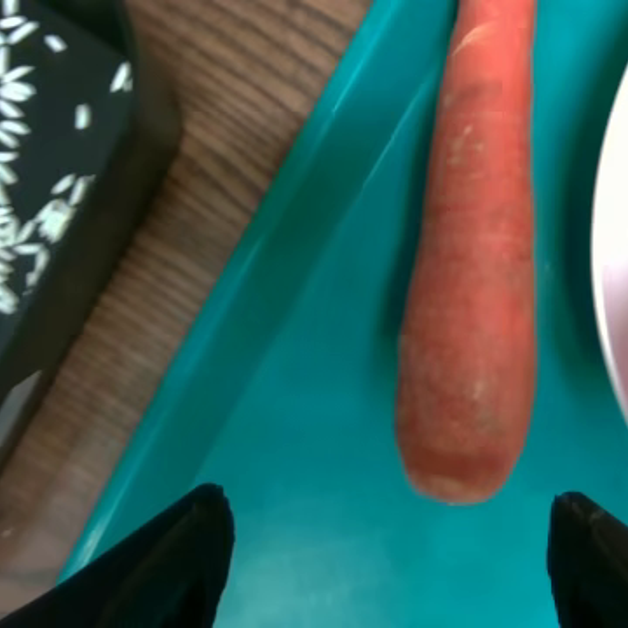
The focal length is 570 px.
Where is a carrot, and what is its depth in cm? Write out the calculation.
Location: (466, 342)
Opposite edges: (419, 247), (532, 253)
Span in the image = sqrt((532 - 419)^2 + (253 - 247)^2) = 113 px
True span ≈ 2.4 cm
Depth = focal length * true span / span in the image = 570 * 2.4 / 113 = 12.1 cm
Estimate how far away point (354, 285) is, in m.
0.138
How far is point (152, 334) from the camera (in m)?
0.143
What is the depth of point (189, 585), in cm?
7.8
